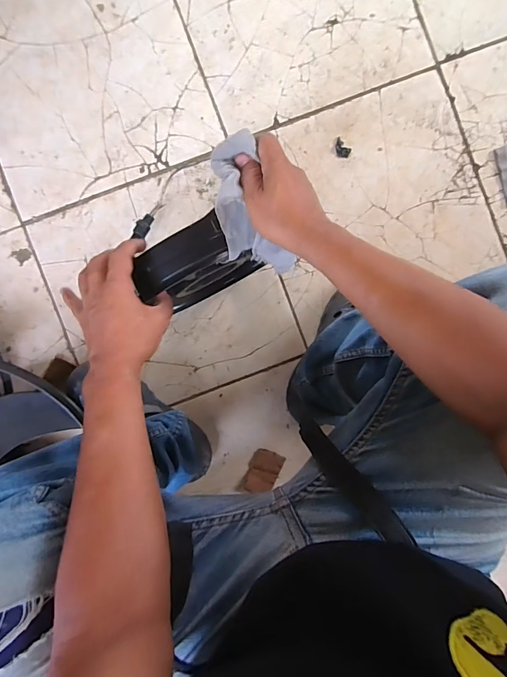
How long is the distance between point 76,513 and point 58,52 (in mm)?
762

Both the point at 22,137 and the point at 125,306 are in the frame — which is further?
the point at 22,137

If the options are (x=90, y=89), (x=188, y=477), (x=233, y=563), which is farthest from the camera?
(x=90, y=89)

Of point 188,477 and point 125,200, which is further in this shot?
point 125,200

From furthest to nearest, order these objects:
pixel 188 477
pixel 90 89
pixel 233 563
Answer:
1. pixel 90 89
2. pixel 188 477
3. pixel 233 563

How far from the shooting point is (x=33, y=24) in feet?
2.190

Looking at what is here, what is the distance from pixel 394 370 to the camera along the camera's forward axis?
1.252 feet

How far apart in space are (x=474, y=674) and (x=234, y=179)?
388 millimetres

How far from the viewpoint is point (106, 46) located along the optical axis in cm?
67.8

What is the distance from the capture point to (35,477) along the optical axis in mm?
390

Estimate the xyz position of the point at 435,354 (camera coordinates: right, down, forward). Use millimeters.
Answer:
(133, 12, 290)

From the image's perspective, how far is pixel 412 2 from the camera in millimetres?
686

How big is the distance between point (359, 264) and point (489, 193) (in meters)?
0.541

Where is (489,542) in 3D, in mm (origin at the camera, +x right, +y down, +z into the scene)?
(210, 182, 355)

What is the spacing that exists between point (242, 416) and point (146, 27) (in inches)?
28.14

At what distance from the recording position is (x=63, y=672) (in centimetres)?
25.4

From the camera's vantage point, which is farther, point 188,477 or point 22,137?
point 22,137

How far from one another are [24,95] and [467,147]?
79.8 centimetres

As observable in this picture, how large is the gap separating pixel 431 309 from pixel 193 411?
19.99 inches

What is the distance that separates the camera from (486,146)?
2.317 ft

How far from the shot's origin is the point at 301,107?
2.280 feet

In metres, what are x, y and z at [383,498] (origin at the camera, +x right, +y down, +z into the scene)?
(0.116, 0.144, 0.356)

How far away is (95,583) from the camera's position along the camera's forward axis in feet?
0.941
